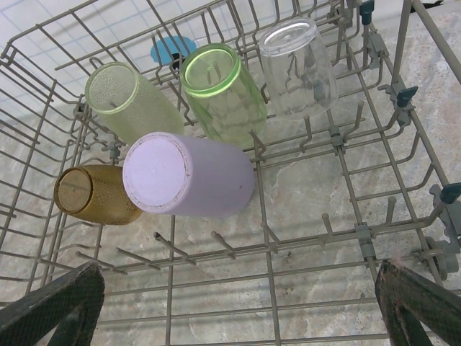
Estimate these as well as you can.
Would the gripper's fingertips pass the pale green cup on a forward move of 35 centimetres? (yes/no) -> Yes.
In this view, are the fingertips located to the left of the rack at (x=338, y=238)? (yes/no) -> Yes.
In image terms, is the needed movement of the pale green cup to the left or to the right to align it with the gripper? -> Right.
